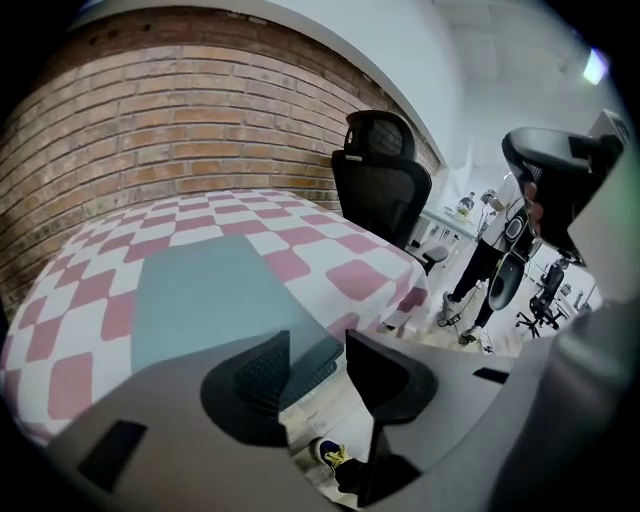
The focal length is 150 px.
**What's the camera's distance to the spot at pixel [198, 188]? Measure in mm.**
420

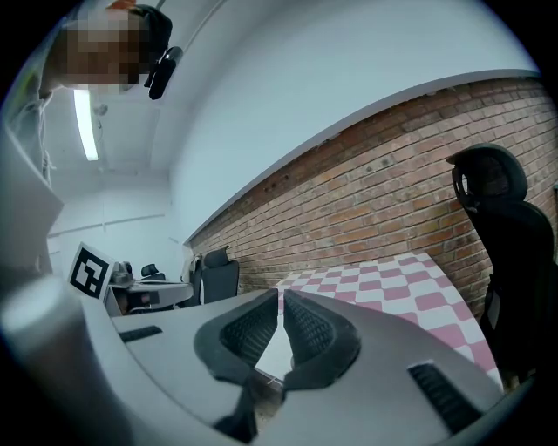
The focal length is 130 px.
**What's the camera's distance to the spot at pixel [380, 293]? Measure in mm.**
347

